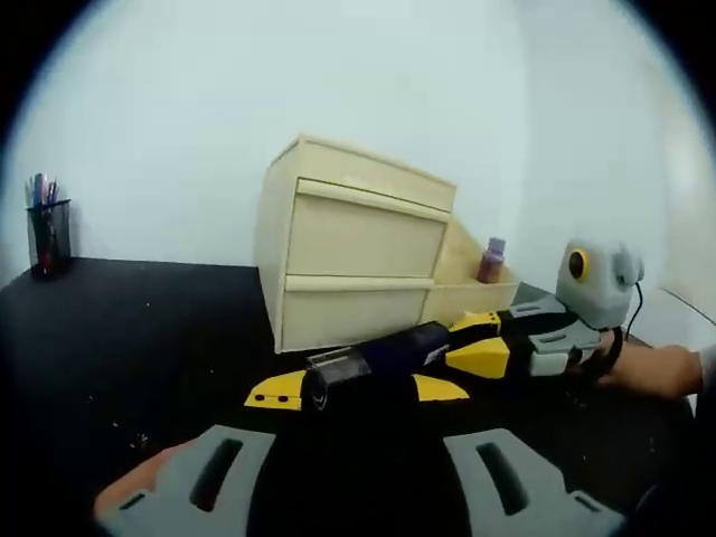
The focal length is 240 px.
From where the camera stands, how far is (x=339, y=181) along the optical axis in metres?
0.138

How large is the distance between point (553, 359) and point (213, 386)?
225 millimetres

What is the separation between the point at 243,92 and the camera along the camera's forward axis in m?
0.238

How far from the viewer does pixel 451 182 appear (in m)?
0.181

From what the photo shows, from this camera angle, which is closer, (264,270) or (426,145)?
(264,270)

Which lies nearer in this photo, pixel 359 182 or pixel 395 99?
pixel 359 182

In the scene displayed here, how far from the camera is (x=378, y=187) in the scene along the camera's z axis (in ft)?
0.498

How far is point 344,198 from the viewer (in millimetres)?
140

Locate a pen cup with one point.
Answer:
(48, 235)

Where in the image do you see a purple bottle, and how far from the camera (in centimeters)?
[492,260], 31.6 centimeters

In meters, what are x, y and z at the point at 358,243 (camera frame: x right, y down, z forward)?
(-0.003, -0.017, 0.157)

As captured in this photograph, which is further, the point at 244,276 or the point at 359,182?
the point at 244,276

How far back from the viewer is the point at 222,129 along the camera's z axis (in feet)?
0.804

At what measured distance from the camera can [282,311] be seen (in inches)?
5.87

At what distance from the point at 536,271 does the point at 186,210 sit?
86.9cm

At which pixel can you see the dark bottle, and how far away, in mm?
[380,352], 140 mm

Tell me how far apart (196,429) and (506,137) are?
82.1 cm

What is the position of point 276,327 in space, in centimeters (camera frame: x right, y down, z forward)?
(-5.9, 4.0, 15.1)

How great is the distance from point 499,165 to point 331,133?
1.597ft

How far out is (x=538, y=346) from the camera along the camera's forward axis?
13.0cm

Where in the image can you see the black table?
(134, 336)
